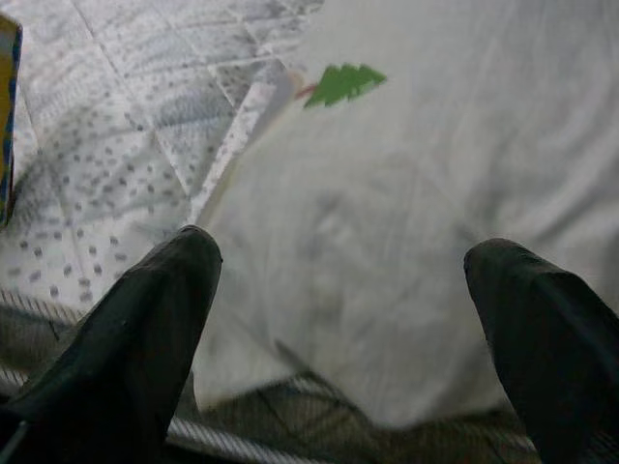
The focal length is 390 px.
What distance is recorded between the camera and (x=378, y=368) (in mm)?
207

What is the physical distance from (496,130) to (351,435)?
202 millimetres

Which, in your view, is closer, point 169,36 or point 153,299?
point 153,299

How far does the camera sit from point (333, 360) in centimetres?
21.3

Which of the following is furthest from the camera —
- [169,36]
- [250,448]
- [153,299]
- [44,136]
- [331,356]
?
[169,36]

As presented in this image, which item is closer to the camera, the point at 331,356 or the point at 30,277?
the point at 331,356

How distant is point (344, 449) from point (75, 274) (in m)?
0.227

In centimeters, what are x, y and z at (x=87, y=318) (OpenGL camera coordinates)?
(-3.6, -1.5, -6.4)

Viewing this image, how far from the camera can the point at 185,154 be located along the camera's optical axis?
387 millimetres

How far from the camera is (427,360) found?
19.8 centimetres

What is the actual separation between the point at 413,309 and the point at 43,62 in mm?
511

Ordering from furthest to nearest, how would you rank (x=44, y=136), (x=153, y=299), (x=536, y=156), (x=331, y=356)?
1. (x=44, y=136)
2. (x=331, y=356)
3. (x=536, y=156)
4. (x=153, y=299)

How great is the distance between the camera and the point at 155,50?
502 millimetres

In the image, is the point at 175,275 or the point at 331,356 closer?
the point at 175,275

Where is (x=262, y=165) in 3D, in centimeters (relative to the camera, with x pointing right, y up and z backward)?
(-2.7, 3.6, -22.7)

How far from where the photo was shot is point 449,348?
19.4 centimetres

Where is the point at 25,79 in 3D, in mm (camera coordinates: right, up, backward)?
(-316, 165, -438)

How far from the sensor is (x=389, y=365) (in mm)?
205

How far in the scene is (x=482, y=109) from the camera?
19.5 cm

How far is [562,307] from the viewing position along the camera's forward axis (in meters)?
0.068

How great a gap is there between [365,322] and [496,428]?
107mm

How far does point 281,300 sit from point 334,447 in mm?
120
